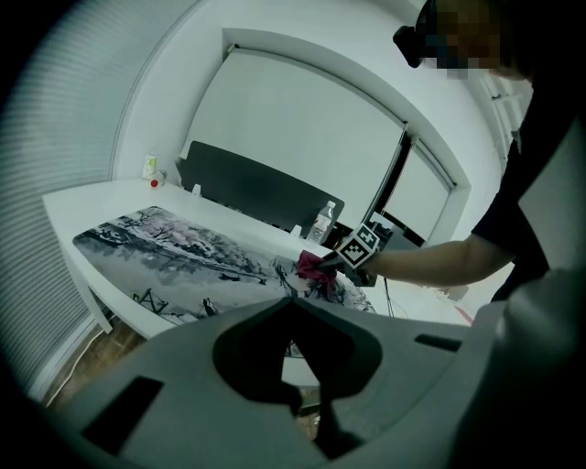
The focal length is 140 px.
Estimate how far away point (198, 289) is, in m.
0.211
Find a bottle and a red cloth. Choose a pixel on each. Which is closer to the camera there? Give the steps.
Bottle: pixel (324, 219), depth ≈ 58.1 cm
Red cloth: pixel (308, 263), depth ≈ 43.1 cm
Comparison: 43.1 < 58.1
Closer: red cloth
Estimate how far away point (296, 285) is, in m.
0.350
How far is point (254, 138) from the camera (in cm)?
68.5
